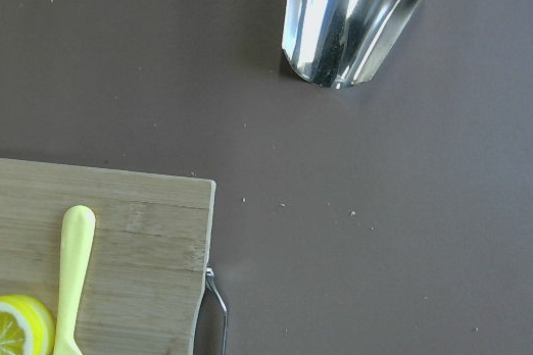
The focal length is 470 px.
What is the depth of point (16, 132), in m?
0.359
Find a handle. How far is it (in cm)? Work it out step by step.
Location: (78, 231)
Edge pixels: (66, 336), (80, 206)
Span in pixels = sqrt((80 - 66)^2 + (336 - 206)^2) = 131 px
Real span ≈ 9.2 cm
Depth = focal length * real span / span in pixels = 470 * 9.2 / 131 = 33.0 cm
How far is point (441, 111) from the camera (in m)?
0.349
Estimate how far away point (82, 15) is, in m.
0.360
